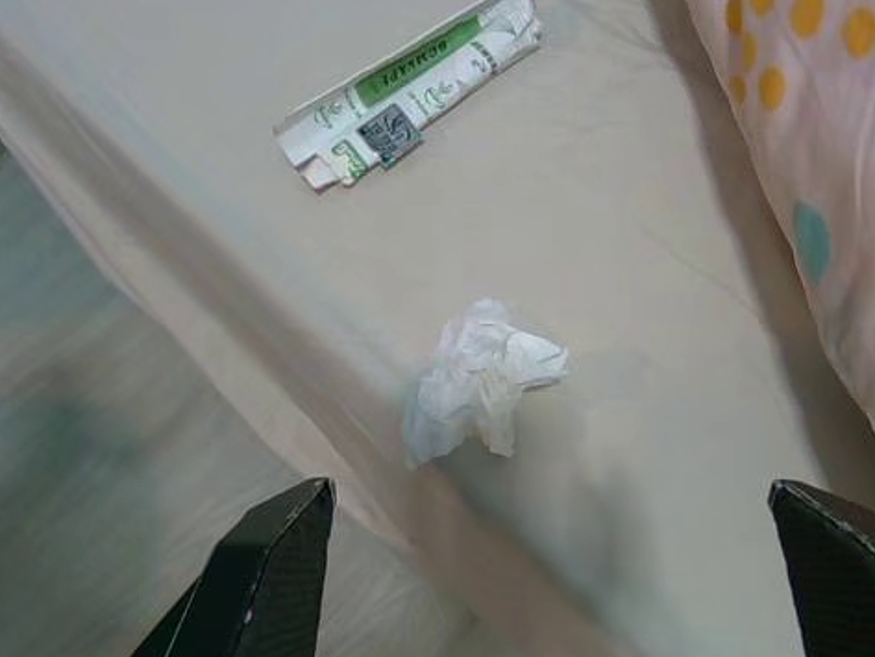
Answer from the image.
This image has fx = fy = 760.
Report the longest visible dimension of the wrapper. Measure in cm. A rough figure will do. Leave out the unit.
15
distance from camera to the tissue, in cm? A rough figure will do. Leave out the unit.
31
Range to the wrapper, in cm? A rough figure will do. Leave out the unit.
37
